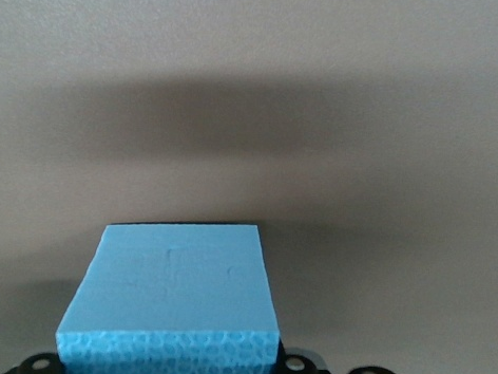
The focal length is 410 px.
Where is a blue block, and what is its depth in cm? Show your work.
Position in the image: (168, 334)
Edge pixels: (61, 321), (275, 321)
Apparent size = 275 − 61 = 214 px
Physical size ≈ 5.9 cm
Distance from the camera = focal length × physical size ÷ apparent size = 410 × 5.9 ÷ 214 = 11.3 cm
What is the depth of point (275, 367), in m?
0.112
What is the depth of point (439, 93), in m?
0.150
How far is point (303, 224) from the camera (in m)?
0.167
